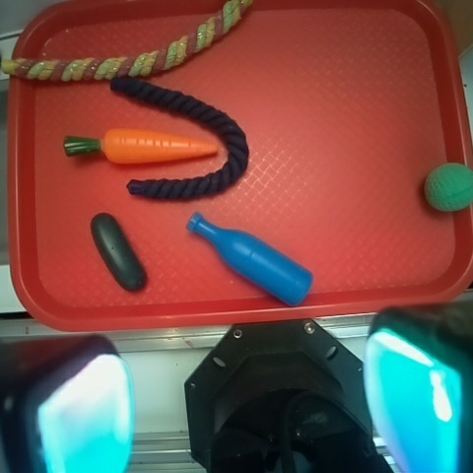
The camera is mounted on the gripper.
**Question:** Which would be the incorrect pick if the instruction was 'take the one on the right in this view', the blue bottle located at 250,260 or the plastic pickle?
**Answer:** The plastic pickle.

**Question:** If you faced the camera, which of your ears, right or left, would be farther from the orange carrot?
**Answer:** Left.

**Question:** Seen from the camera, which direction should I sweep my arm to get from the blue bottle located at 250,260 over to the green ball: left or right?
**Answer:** Right.

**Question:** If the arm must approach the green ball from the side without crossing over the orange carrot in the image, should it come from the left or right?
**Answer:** Right.

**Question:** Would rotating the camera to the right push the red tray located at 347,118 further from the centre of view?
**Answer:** No.

